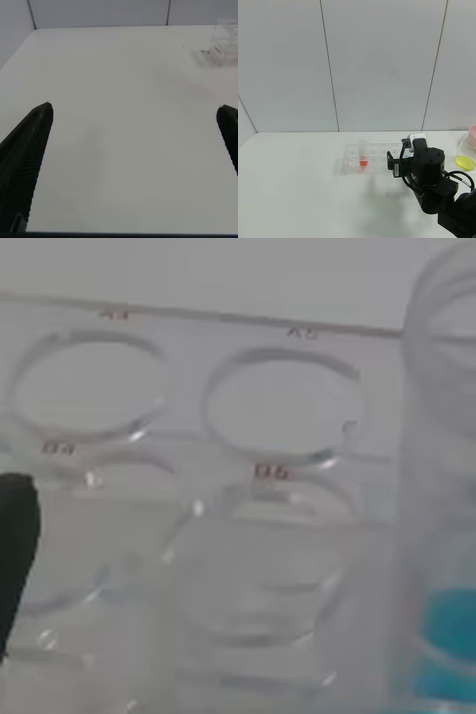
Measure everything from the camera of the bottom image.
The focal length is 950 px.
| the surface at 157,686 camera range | 21 cm |
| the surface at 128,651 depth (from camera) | 21 cm |
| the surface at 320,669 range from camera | 21 cm |
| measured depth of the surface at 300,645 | 21 cm |
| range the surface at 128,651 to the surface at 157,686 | 1 cm |
